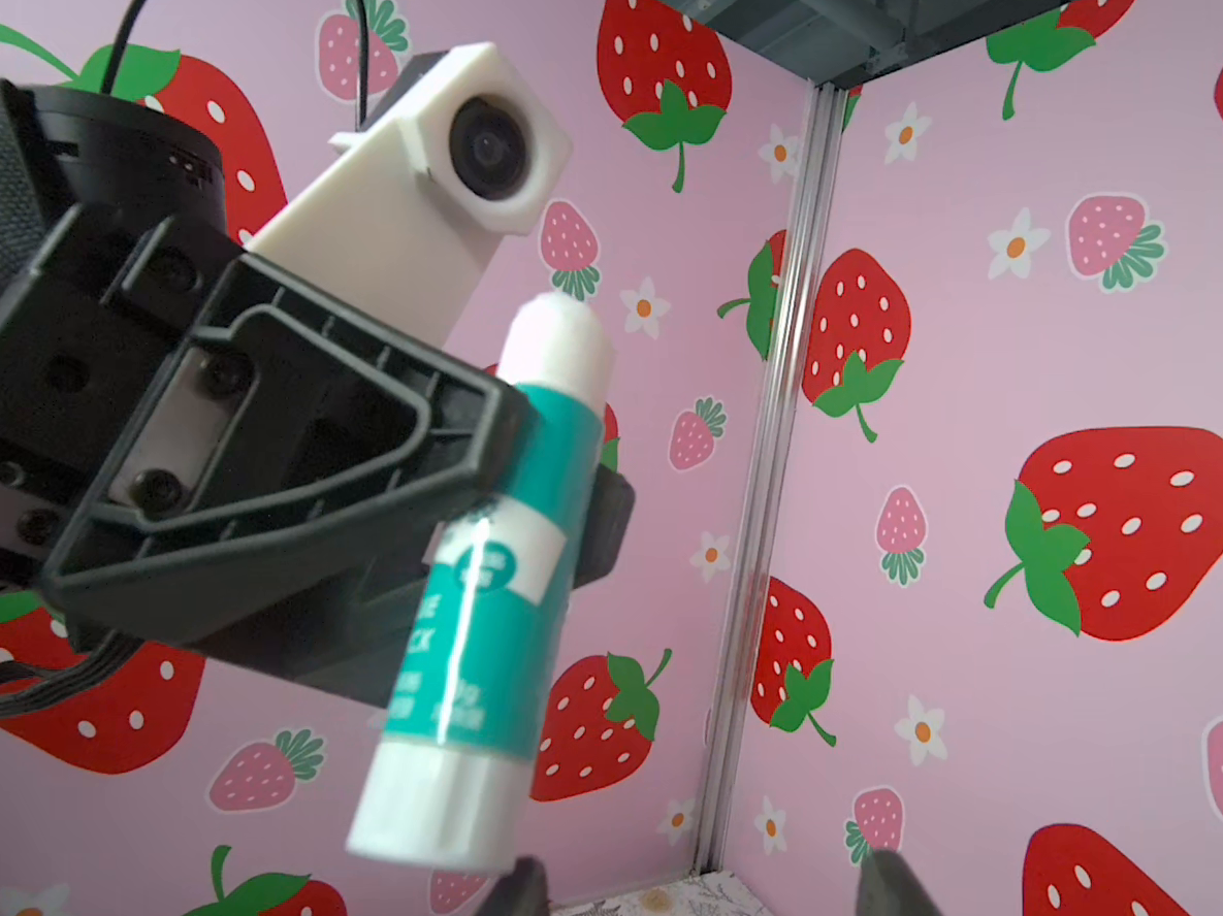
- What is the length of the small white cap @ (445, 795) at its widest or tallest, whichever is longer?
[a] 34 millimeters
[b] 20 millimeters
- b
